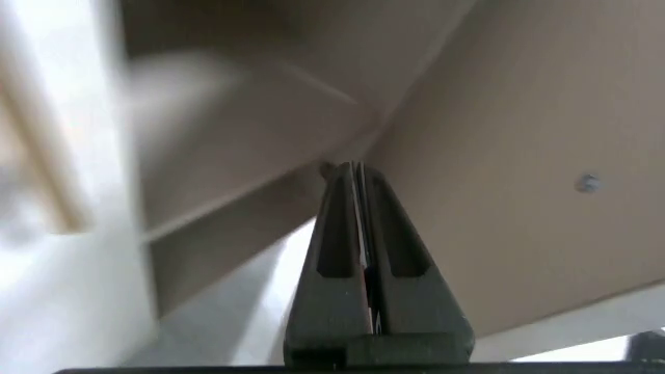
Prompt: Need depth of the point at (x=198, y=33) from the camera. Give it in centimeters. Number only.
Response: 47.0

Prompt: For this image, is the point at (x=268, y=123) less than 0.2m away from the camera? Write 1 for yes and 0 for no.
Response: 0

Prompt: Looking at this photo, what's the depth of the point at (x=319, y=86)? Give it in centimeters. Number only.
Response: 49.5

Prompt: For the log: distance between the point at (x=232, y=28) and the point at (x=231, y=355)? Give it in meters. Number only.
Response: 0.553

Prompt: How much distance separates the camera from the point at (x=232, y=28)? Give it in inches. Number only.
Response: 19.7

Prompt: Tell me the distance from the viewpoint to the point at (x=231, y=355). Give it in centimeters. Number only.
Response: 60.9

